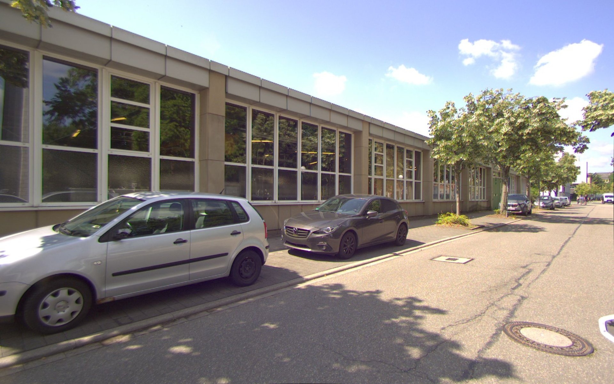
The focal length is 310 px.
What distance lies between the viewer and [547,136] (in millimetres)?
18639

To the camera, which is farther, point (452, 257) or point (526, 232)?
point (526, 232)

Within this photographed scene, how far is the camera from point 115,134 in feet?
79.0

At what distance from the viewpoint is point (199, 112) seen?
29.0 ft

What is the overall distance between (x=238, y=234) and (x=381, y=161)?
1286 cm

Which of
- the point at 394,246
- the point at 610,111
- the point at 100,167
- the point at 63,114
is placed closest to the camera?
the point at 100,167

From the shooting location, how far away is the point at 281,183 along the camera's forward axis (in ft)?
42.8

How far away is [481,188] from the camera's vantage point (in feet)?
101

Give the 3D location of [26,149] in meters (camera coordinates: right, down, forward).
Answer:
(-5.63, -0.85, 6.27)

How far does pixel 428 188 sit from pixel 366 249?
43.9ft

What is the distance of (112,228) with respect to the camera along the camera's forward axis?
12.3 ft

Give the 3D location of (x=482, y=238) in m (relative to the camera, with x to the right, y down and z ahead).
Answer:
(5.87, 1.44, 10.68)

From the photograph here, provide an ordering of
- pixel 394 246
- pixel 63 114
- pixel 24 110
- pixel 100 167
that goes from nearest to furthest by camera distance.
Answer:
pixel 24 110 → pixel 100 167 → pixel 394 246 → pixel 63 114

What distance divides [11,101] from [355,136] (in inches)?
733

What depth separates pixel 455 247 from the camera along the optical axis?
8.90 metres

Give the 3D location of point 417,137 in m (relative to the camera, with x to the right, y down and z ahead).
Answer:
(6.43, -3.25, 18.68)

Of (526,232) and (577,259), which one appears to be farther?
(526,232)

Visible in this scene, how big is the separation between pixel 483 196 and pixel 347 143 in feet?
75.5

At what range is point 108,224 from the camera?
147 inches

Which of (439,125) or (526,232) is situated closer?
(526,232)

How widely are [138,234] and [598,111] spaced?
2332 centimetres

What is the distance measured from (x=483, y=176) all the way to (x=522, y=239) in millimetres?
23936

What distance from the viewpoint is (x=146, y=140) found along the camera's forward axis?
797 cm
